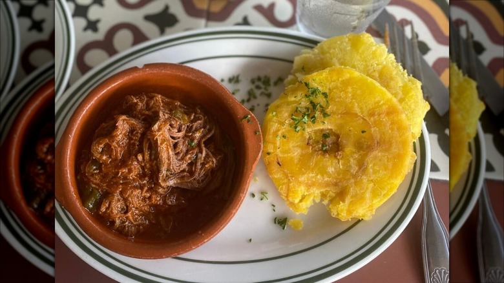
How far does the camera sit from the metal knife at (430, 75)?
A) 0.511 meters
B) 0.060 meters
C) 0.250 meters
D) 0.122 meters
A
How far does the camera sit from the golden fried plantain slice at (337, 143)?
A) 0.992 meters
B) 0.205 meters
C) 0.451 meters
C
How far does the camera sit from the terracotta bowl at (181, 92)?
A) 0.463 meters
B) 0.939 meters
A
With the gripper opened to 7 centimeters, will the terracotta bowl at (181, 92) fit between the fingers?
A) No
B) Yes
A
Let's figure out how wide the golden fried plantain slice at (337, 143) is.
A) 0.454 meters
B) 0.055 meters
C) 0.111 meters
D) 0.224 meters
C
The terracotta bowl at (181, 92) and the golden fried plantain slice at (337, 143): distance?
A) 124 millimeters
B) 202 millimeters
A
